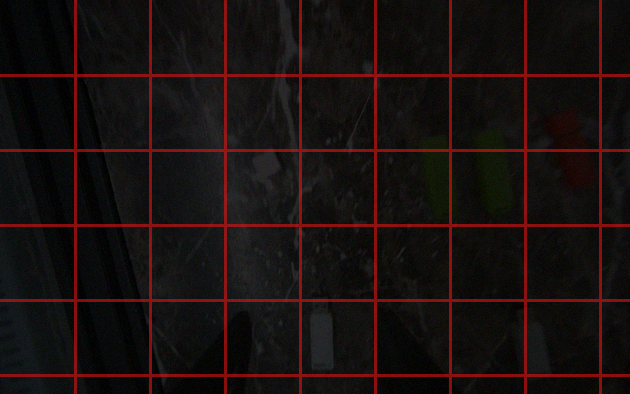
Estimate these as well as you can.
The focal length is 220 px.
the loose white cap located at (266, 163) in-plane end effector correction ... 4 cm left, then 3 cm up
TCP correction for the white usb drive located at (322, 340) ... 1 cm right, then 9 cm down
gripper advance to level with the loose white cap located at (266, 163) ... 10 cm
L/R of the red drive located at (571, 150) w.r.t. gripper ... right
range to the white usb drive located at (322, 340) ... 17 cm
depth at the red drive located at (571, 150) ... 16 cm
